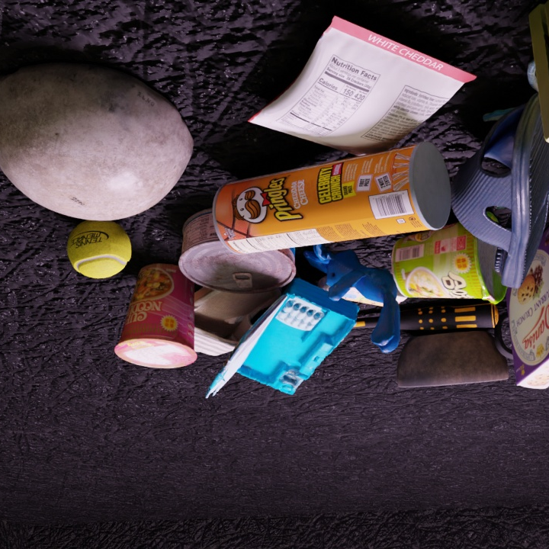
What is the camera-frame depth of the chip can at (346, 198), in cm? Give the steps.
Opposite edges: (214, 229), (450, 180)
Actual size across the view ~ 22.2 cm
Size in pixels = sqrt((450 - 214)**2 + (229 - 180)**2) = 241 px
Focal length ~ 700 px
Depth = focal length * actual size / size in pixels = 700 * 22.2 / 241 = 64.5 cm
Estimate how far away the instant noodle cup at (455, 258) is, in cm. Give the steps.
Opposite edges: (391, 268), (501, 275)
Actual size across the view ~ 12.1 cm
Size in pixels = sqrt((501 - 391)**2 + (275 - 268)**2) = 110 px
Depth = focal length * actual size / size in pixels = 700 * 12.1 / 110 = 77.0 cm
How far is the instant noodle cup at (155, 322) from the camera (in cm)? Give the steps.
Opposite edges: (155, 263), (155, 368)
Actual size across the view ~ 13.1 cm
Size in pixels = 368 - 263 = 105 px
Depth = focal length * actual size / size in pixels = 700 * 13.1 / 105 = 87.3 cm
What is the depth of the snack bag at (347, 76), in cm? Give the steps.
Opposite edges: (248, 121), (475, 78)
Actual size across the view ~ 18.8 cm
Size in pixels = sqrt((475 - 248)**2 + (121 - 78)**2) = 231 px
Depth = focal length * actual size / size in pixels = 700 * 18.8 / 231 = 57.0 cm
